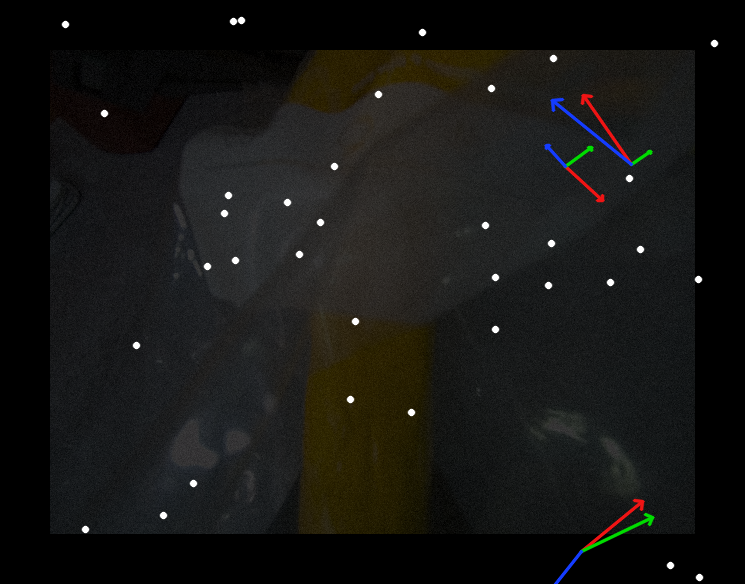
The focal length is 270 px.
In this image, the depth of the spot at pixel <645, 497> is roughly 3.5 inches.
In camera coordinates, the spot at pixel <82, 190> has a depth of 9.1 inches.
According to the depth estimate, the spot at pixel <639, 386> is 3.9 inches from the camera.
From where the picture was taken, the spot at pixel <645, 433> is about 3.7 inches away.
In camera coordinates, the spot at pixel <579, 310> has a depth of 4.4 inches.
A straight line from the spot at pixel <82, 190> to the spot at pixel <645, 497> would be 15.6 inches long.
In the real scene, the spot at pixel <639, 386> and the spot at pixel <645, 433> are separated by 0.6 inches, point to point.
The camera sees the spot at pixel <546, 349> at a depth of 4.3 inches.
